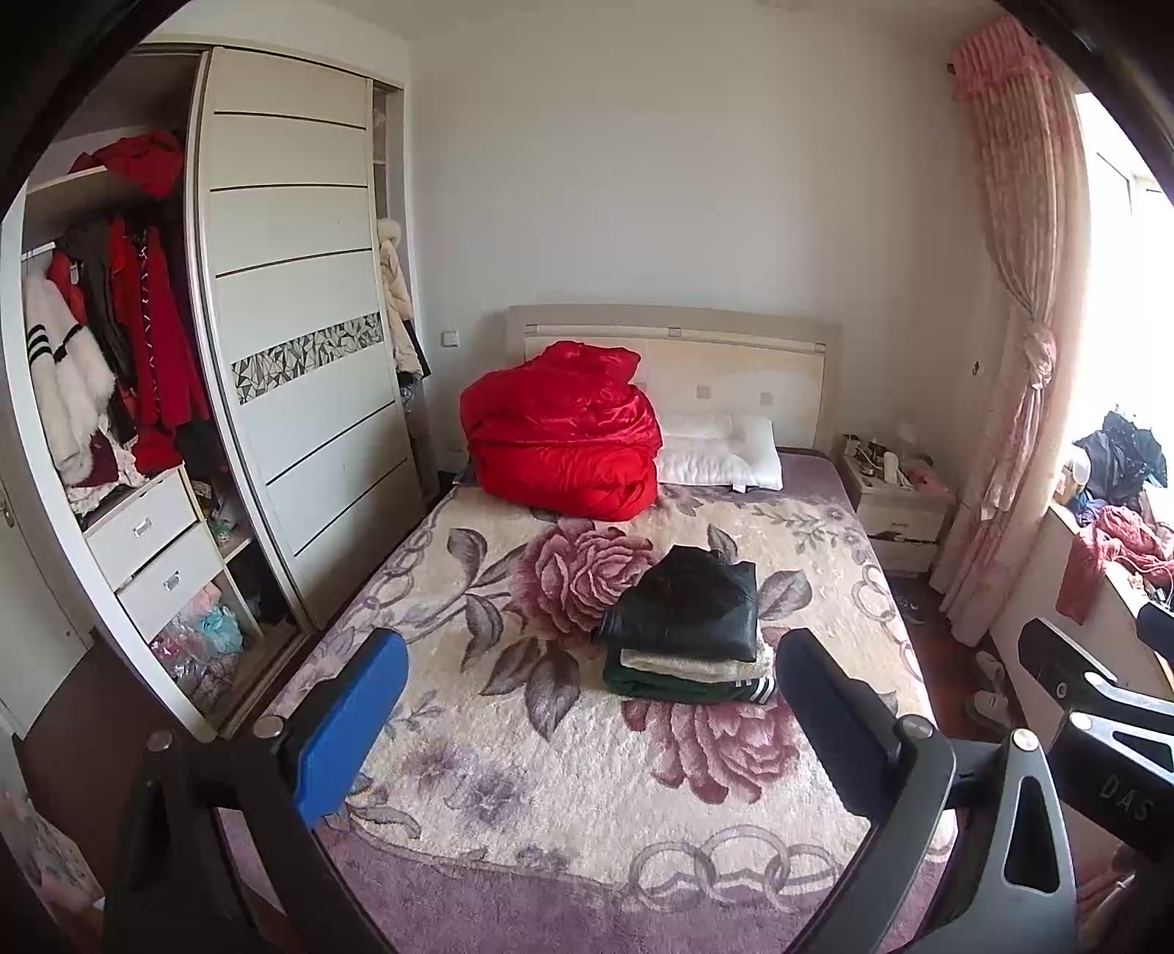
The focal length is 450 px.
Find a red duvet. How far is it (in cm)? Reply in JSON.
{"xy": [562, 434], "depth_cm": 115.2}
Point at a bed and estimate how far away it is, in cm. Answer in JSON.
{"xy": [514, 771], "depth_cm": 57.5}
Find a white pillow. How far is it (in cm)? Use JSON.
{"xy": [723, 459], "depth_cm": 133.7}
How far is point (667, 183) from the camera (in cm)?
125.4
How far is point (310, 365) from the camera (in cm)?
115.9
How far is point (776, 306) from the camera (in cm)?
137.3
